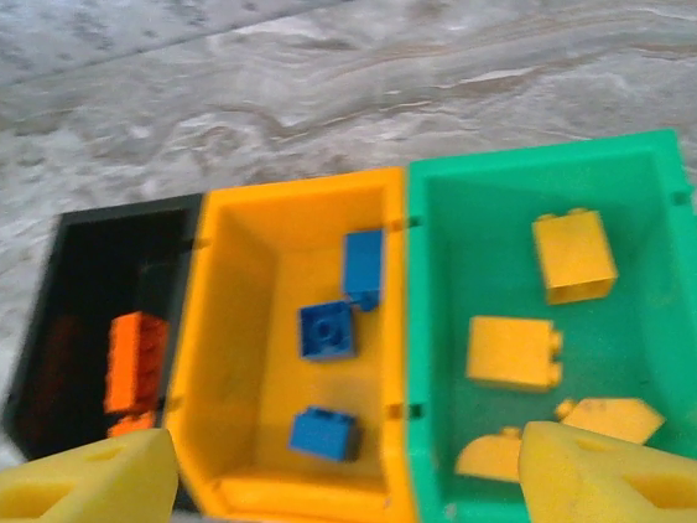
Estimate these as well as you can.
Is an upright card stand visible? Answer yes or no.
no
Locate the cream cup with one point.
cream cup not found
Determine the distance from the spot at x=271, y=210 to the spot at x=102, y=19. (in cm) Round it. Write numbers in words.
thirty-four centimetres
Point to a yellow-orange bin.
x=235, y=377
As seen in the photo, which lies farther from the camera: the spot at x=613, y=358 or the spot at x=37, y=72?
the spot at x=37, y=72
